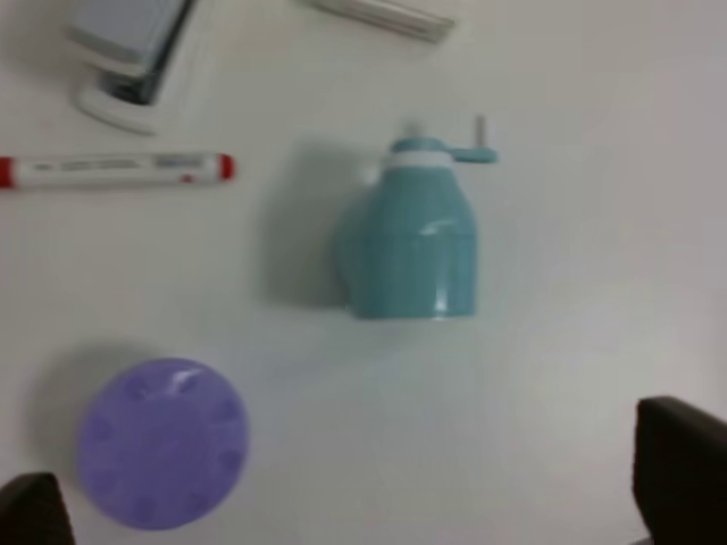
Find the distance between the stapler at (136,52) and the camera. It's 31.2 cm away.
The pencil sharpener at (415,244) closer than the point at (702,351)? Yes.
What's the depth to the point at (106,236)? The point at (106,236) sits about 37.3 cm away.
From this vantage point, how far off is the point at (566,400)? I'd estimate 40.8 cm.
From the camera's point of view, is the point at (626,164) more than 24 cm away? Yes.
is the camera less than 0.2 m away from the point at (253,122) No.
